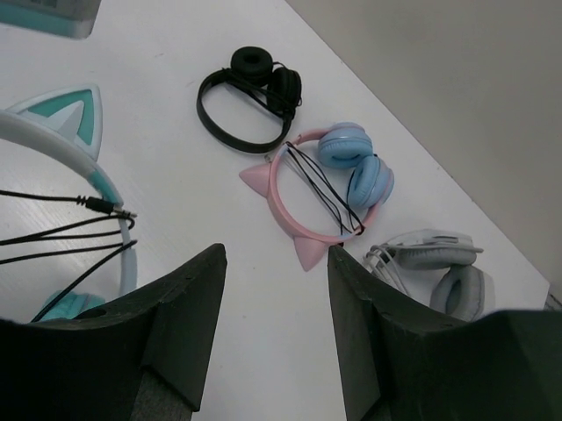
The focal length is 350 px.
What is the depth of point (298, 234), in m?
0.486
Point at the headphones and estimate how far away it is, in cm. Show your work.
Position in the image: (250, 72)
Opposite edges: (212, 74), (289, 128)
Apparent size = √((289 - 212)² + (128 - 74)²) = 94 px
Actual size ≈ 14.4 cm
Distance = focal length × actual size / apparent size = 350 × 14.4 / 94 = 53.6 cm
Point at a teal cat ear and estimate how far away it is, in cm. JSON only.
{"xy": [68, 110], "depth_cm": 20.8}
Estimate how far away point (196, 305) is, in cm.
10.4
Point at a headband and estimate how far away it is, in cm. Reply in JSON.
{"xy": [57, 123], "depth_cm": 20.3}
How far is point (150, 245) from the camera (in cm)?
41.8
